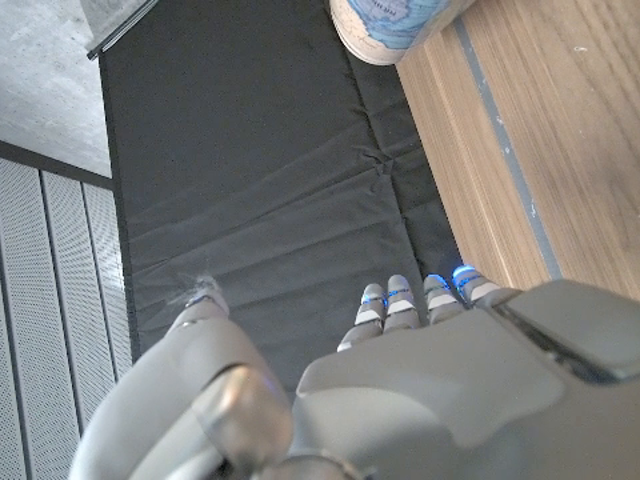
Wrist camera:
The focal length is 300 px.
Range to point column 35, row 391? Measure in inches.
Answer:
43.9 in
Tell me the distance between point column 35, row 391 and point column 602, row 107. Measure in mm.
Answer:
1692 mm
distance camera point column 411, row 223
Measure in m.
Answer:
0.606 m
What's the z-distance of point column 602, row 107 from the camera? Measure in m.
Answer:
0.154 m
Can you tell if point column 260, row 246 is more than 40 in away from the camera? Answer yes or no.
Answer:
no
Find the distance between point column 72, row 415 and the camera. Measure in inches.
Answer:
47.3 in
